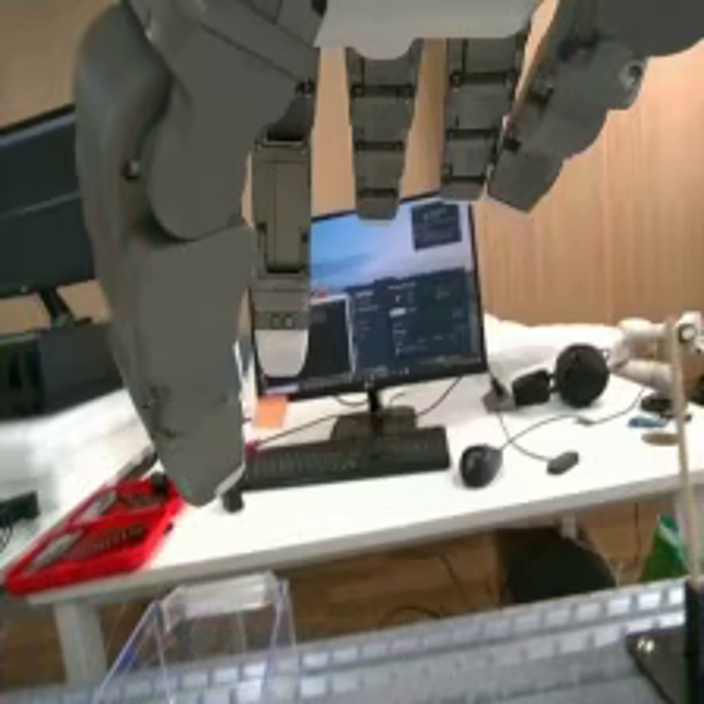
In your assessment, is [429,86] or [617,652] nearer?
[617,652]

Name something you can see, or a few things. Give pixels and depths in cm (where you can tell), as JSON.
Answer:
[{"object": "clear boxy plastic container", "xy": [224, 617]}, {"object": "red tray", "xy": [136, 551], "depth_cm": 64.2}]

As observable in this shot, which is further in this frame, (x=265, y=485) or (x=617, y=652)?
(x=265, y=485)

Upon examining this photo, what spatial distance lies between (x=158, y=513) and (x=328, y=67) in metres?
2.503

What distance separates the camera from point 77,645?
2.162 ft

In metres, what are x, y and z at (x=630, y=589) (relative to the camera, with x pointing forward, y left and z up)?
(0.354, -0.227, -0.149)

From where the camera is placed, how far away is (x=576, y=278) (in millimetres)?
2481

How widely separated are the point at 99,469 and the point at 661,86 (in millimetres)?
3183

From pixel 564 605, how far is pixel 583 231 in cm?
249.7

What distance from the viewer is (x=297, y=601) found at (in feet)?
6.007

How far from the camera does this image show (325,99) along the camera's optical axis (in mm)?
2712

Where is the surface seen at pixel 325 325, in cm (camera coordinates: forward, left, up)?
(101.7, 7.4, 4.5)

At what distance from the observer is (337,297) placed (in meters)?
1.014

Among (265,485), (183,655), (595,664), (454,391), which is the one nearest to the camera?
(595,664)

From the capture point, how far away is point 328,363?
39.93 inches

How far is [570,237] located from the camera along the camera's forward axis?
2463mm

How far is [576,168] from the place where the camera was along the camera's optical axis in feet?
8.006

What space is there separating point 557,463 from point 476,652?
463 millimetres
